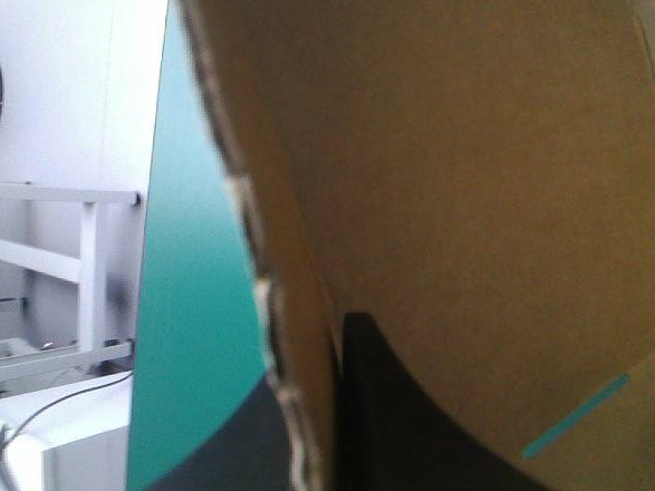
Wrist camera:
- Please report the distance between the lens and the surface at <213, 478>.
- Depth: 0.065 m.
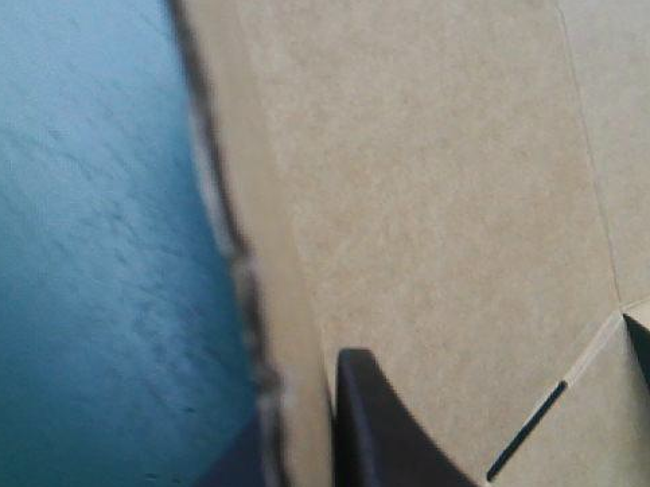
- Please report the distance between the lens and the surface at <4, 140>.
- Depth: 0.318 m.
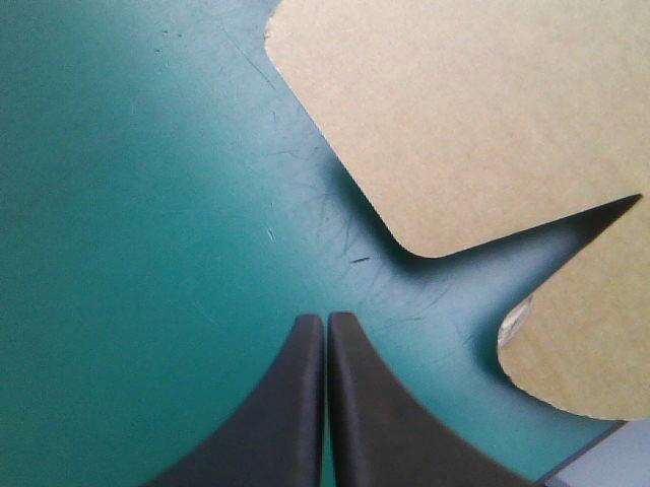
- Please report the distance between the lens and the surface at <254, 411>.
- Depth: 0.077 m.
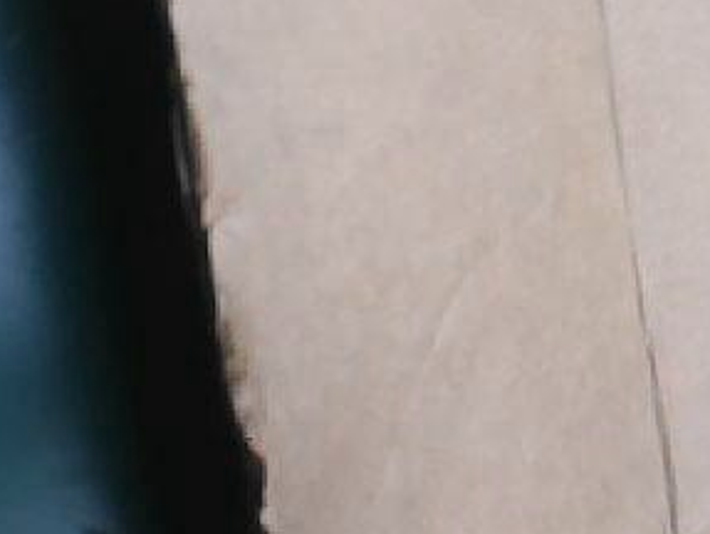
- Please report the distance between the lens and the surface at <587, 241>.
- Depth: 0.204 m.
